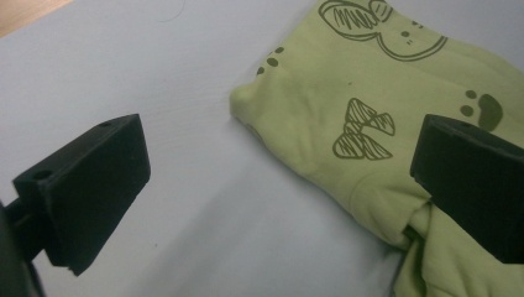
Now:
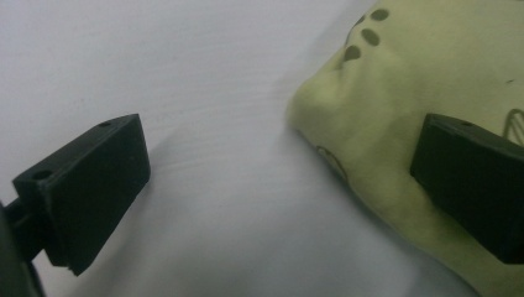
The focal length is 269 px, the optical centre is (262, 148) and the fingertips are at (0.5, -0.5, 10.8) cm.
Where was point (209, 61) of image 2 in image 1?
[185, 81]
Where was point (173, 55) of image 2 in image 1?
[163, 78]
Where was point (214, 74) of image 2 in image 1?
[188, 89]
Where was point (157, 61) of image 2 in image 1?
[153, 82]
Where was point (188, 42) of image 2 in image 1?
[173, 70]
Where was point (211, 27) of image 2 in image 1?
[187, 61]
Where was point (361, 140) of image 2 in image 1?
[267, 117]
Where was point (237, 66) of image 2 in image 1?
[202, 83]
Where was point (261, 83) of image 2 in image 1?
[217, 93]
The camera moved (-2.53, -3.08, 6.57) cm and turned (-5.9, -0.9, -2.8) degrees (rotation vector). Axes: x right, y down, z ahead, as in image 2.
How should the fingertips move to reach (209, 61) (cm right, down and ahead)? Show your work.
Match in image 1: (185, 81)
Lens distortion: small
With the camera's turn undone = (185, 81) rotated by (5.9, 0.9, 2.8) degrees = (191, 47)
Parallax in x = 191 - 209 = -18 px
Pixels from centre = 191 - 262 = -71 px
Depth = (focal length * move right - pixels from centre * move ahead) / parallax = (269 * (-2.53) - (-71) * 6.57) / (-18) = (-680.57 - (-466.47)) / (-18) = -214.1 / (-18) = 11.9 cm
Right of the camera = (x - centre x) * depth / focal length = (209 - 262) * 11.9 / 269 = -2.3 cm
Down from the camera = (y - centre y) * depth / focal length = (61 - 148) * 11.9 / 269 = -3.8 cm
From the fingertips = (right, down, depth) - fingertips = (-2.3, -3.8, 11.9) - (0.5, -0.5, 10.8) = (-2.8, -3.3, 1.1) cm
Is that point where the fingertips would close? no
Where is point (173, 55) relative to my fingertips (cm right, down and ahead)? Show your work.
Match in image 1: (163, 78)
Lens distortion: small
With the camera's turn undone = (163, 78) rotated by (5.9, 0.9, 2.8) degrees = (169, 43)
Parallax in y = 43 - 55 = -12 px
Pixels from centre = 43 - 148 = -105 px
Depth = (focal length * move down - pixels from centre * move ahead) / parallax = (269 * (-3.08) - (-105) * 6.57) / (-12) = (-828.52 - (-689.85)) / (-12) = -138.67 / (-12) = 11.6 cm
Right of the camera = (x - centre x) * depth / focal length = (173 - 262) * 11.6 / 269 = -3.8 cm
Down from the camera = (y - centre y) * depth / focal length = (55 - 148) * 11.6 / 269 = -4.0 cm
From the fingertips = (right, down, depth) - fingertips = (-3.8, -4.0, 11.6) - (0.5, -0.5, 10.8) = (-4.3, -3.5, 0.8) cm
Is that point where the fingertips would close? no
